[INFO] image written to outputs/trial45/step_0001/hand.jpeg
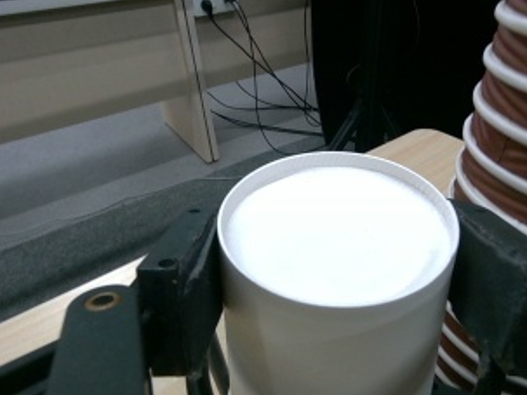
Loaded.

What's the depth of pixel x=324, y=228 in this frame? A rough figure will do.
9 cm
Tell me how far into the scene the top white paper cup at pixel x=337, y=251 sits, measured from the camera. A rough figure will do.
8 cm
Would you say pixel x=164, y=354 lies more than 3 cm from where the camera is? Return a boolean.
true
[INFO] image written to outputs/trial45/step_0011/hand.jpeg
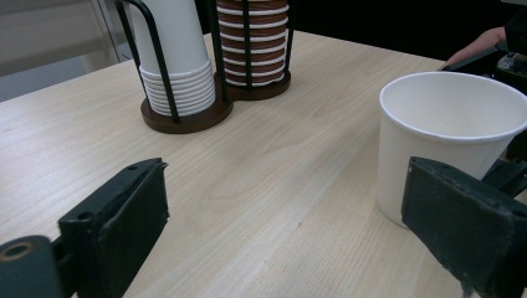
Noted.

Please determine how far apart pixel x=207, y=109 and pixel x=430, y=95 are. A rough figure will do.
21 cm
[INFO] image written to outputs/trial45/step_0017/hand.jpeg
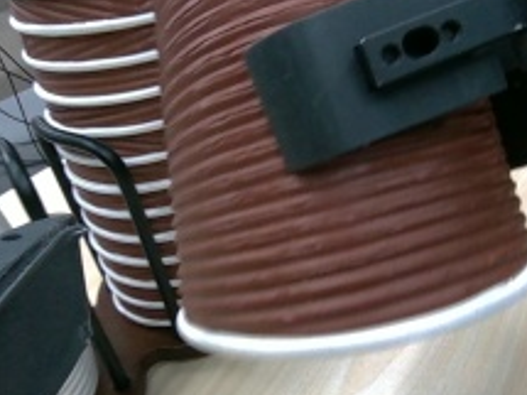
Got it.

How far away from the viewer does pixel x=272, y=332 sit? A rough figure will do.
9 cm
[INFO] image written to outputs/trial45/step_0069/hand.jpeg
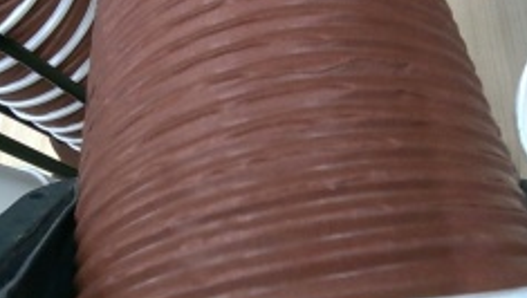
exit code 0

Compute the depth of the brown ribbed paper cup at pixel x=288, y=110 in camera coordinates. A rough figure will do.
6 cm
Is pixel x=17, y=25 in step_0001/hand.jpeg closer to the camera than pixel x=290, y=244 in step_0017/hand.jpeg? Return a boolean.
false
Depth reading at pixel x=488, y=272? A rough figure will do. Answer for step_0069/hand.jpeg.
6 cm
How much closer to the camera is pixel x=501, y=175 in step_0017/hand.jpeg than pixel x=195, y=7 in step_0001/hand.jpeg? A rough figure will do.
121 cm
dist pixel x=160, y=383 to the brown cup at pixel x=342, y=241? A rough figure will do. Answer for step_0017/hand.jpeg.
22 cm
